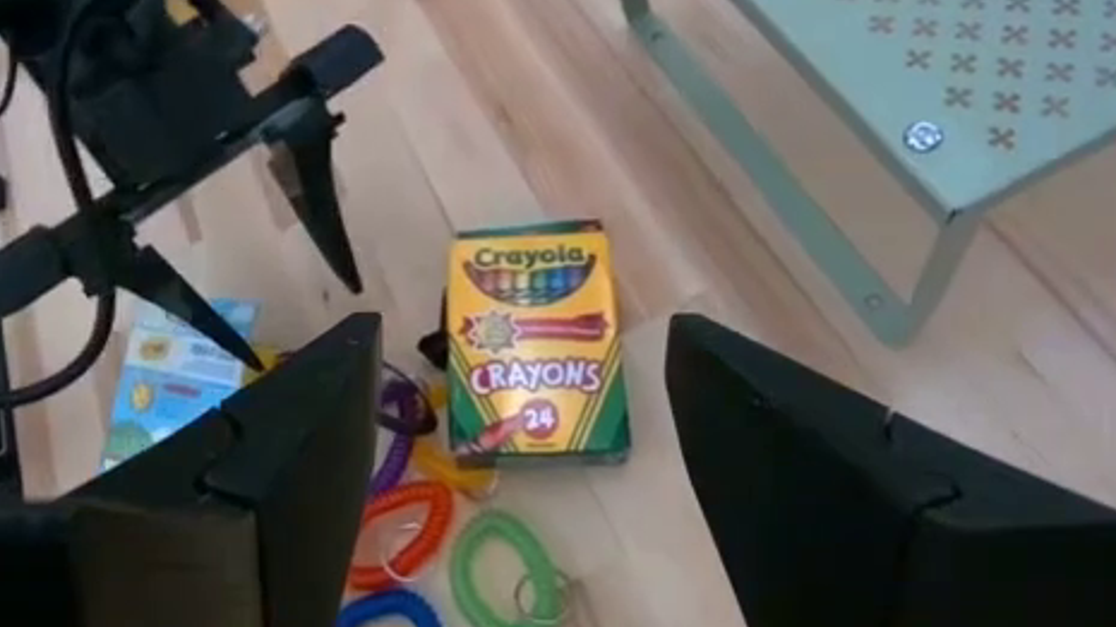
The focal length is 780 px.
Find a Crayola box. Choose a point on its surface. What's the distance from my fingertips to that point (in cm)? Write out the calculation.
Where the fingertips would meet: at (528, 344), depth: about 10.9 cm
Crayola box: at (538, 395), depth: about 32.0 cm
Ahead = object depth - fingertip depth = 32.0 - 10.9 = 21.1 cm
Right of the fingertips: about 2.5 cm
Down from the fingertips: about 5.6 cm
Distance = sqrt(ahead^2 + right^2 + down^2) = sqrt(21.1^2 + 2.5^2 + 5.6^2) = 22.0 cm
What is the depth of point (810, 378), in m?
0.08
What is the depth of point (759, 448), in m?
0.08
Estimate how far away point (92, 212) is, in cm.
29.0
